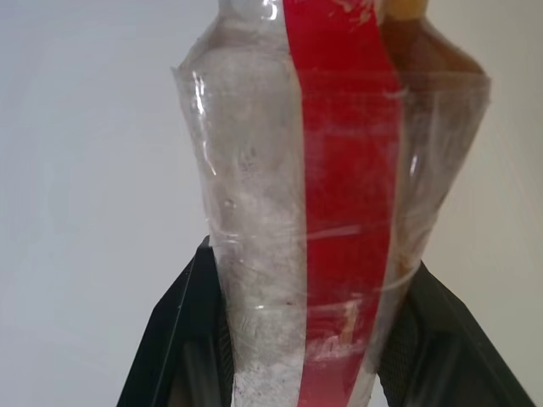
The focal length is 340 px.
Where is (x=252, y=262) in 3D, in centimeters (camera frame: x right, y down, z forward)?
(-0.4, 1.2, 6.8)

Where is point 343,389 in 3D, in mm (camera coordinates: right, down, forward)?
(15, 41, 74)

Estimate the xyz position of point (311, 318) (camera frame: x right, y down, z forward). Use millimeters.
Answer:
(8, 22, 66)

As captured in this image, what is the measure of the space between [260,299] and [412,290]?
0.100 ft

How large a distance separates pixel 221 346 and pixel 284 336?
0.013 meters

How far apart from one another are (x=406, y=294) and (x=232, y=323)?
1.42 inches

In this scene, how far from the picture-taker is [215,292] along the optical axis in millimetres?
68

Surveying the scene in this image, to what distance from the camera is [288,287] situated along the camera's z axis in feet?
0.216

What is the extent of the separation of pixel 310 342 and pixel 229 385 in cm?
2.2

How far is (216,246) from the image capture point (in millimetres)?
74

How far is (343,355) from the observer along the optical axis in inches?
2.73

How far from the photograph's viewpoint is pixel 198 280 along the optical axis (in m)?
0.070

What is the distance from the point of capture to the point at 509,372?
0.200ft

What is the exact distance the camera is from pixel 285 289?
0.066 metres

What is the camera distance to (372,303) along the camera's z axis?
0.065 metres

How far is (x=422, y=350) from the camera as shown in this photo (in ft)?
0.206
